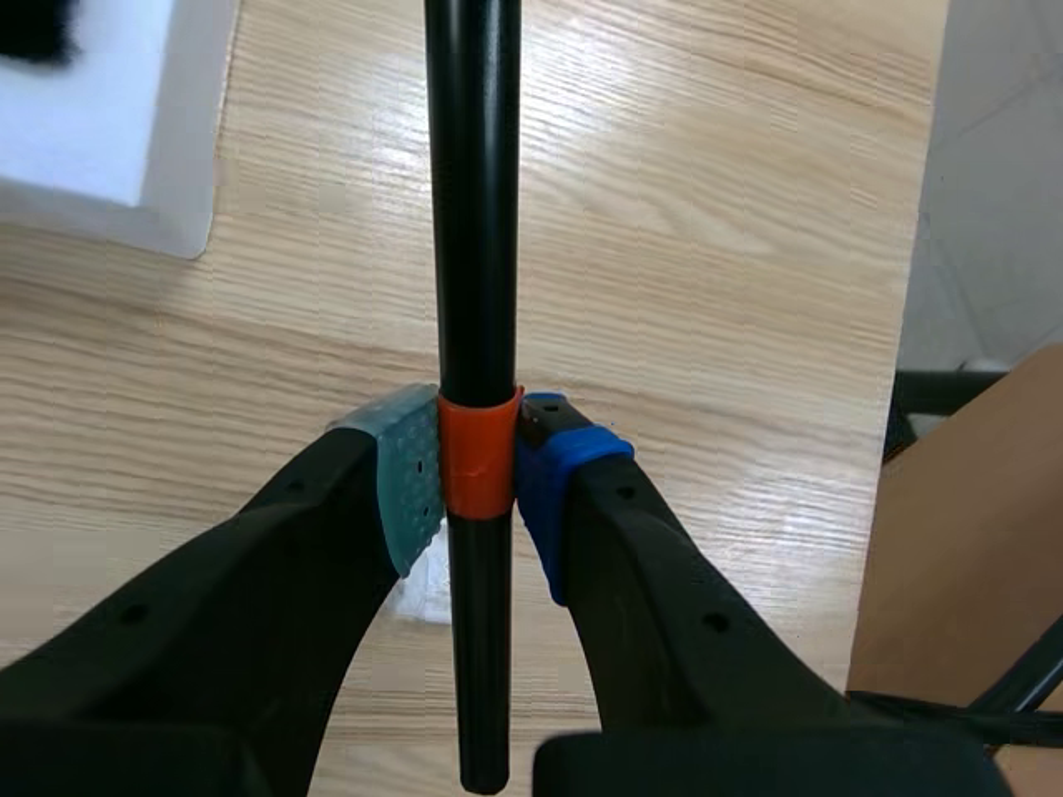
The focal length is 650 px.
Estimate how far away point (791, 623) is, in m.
0.336
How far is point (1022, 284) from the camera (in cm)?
136.2
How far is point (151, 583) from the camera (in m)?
0.067
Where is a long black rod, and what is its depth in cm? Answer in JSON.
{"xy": [474, 200], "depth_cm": 9.5}
